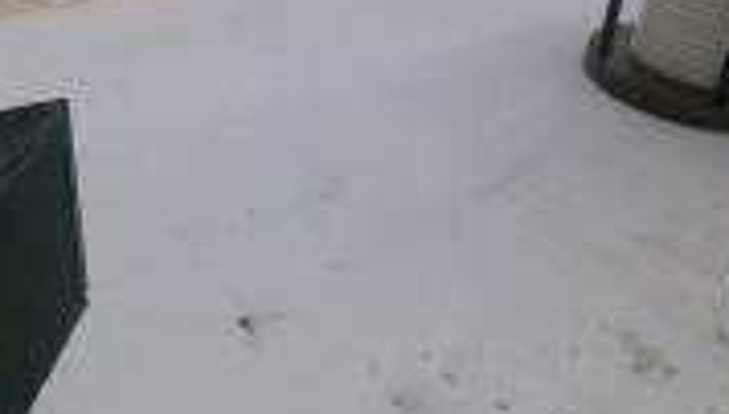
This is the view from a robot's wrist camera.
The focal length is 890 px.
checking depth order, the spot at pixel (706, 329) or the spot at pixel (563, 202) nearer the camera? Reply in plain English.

It's the spot at pixel (706, 329).

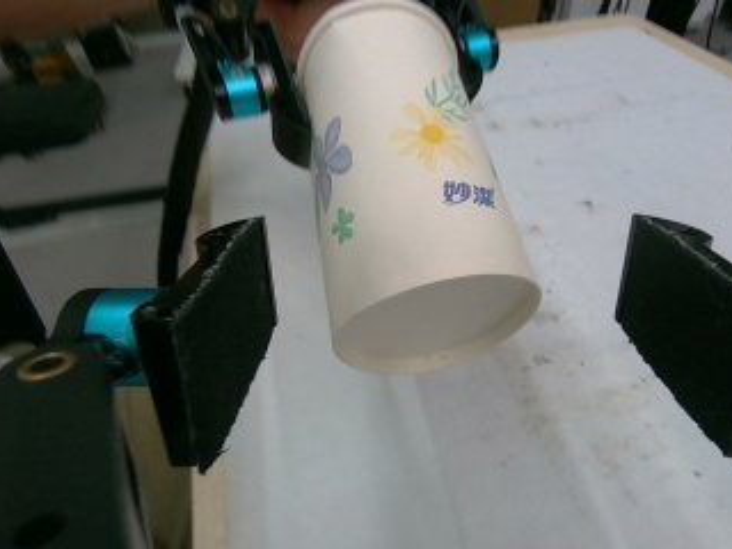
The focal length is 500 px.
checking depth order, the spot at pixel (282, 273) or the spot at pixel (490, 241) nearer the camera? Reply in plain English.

It's the spot at pixel (490, 241).

